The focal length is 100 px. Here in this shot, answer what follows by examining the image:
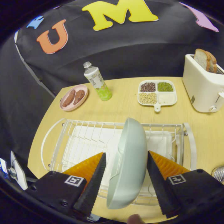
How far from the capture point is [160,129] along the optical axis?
309 millimetres

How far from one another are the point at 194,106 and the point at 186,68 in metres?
0.197

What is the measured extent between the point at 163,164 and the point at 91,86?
0.664 metres

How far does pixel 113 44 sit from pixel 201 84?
506 mm

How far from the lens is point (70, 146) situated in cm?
38.3

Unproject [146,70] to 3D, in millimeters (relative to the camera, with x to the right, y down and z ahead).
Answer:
(209, -307, 554)

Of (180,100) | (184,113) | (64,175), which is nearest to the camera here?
(64,175)

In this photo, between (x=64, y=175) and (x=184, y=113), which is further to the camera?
(x=184, y=113)

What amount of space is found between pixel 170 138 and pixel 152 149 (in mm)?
73

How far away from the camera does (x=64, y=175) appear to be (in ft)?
0.228

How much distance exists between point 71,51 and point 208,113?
0.872 metres

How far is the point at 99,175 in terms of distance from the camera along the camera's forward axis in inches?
3.84

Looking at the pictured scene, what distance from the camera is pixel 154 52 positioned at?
0.432 m

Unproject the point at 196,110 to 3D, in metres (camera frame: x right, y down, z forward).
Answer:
(0.343, -0.008, 0.303)

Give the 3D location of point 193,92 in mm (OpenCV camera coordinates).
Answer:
(304, -88, 281)

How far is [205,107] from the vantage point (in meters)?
0.248

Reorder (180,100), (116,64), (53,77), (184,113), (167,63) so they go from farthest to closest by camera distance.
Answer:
(53,77), (116,64), (167,63), (180,100), (184,113)

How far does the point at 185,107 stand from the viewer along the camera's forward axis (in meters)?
0.334

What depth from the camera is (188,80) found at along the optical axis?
0.311 meters

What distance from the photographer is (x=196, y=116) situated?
290 millimetres

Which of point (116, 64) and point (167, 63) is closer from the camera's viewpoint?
point (167, 63)

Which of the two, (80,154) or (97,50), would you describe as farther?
(97,50)

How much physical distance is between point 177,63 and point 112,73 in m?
0.433
